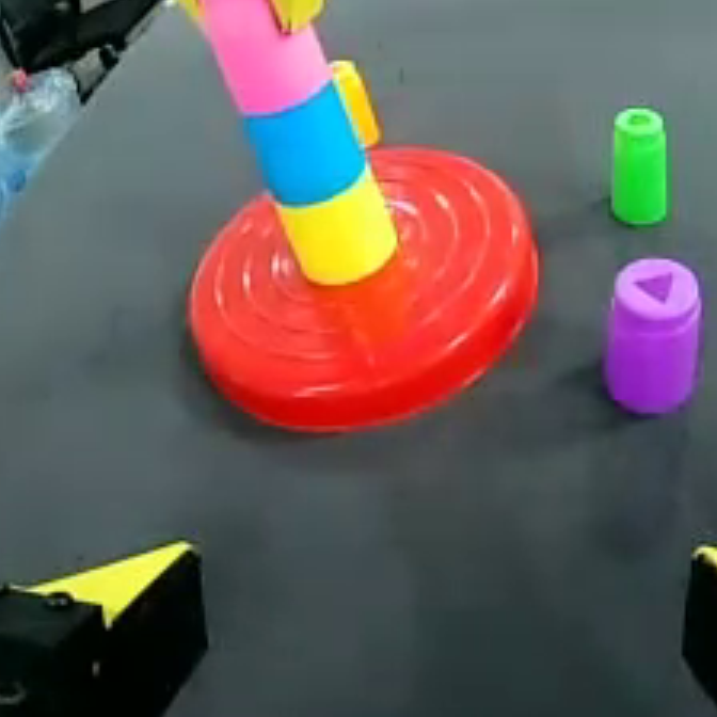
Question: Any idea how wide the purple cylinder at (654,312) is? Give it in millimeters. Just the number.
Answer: 32

